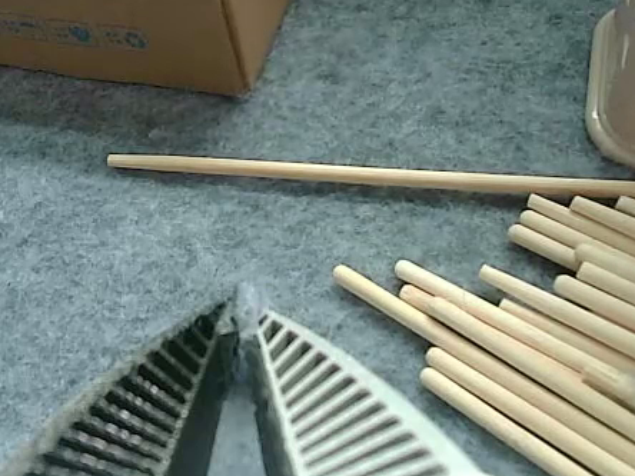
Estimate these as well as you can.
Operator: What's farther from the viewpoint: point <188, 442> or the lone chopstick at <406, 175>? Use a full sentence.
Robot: Looking at point <188, 442> and the lone chopstick at <406, 175>, the one further back is the lone chopstick at <406, 175>.
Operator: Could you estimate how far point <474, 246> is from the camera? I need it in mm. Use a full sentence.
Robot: From the viewpoint of this photo, point <474, 246> is 203 mm away.
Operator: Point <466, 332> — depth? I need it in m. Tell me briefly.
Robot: Point <466, 332> has a depth from the camera of 0.186 m.
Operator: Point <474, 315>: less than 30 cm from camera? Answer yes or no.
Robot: yes
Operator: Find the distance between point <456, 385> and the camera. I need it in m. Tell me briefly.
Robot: Point <456, 385> lies at roughly 0.180 m from the camera.
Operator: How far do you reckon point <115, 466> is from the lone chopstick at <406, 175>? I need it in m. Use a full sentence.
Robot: Measured point to point, point <115, 466> and the lone chopstick at <406, 175> are 0.147 m apart.
